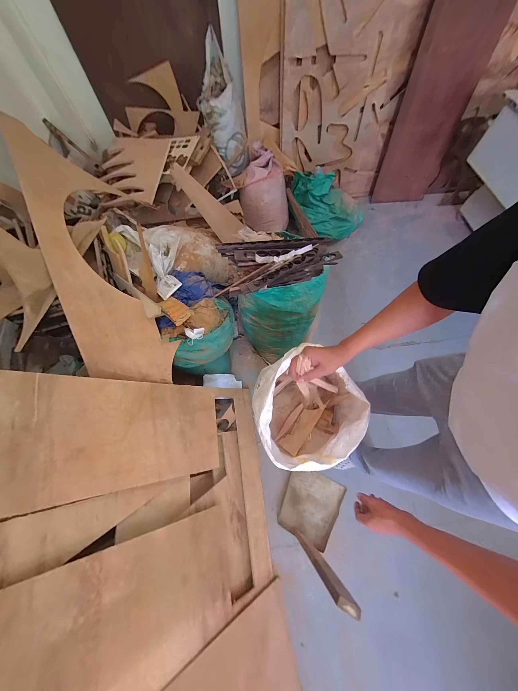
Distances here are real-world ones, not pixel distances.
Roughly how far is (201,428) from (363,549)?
0.927 metres

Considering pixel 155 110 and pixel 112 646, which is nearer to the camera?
pixel 112 646

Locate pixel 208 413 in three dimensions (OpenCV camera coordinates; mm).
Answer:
(-244, 326, 1079)

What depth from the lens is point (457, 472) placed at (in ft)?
1.658

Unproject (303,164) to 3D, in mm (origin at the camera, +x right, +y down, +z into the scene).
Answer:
(342, -1387, 1726)

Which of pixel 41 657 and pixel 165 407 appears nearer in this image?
pixel 41 657

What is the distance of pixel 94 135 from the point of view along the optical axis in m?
1.595

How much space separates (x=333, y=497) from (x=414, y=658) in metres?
0.647

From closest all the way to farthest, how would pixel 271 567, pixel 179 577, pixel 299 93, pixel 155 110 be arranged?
pixel 179 577 → pixel 271 567 → pixel 299 93 → pixel 155 110

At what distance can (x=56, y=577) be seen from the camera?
562mm

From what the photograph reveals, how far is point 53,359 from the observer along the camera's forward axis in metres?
1.099

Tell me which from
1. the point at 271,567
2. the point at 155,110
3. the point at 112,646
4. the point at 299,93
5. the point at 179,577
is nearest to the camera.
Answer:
the point at 112,646

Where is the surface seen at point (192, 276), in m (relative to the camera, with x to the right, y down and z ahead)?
(-0.310, -0.322, 1.052)

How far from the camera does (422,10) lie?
1328 mm

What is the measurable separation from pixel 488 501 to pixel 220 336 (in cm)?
92.6

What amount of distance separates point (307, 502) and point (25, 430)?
115.6cm

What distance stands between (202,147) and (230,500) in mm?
1947

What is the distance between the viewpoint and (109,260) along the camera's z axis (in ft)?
3.581

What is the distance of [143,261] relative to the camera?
1080mm

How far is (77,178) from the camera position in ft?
3.930

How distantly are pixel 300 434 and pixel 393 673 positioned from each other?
45.13 inches

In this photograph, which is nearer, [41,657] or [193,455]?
[41,657]

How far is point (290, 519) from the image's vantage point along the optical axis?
1086 millimetres
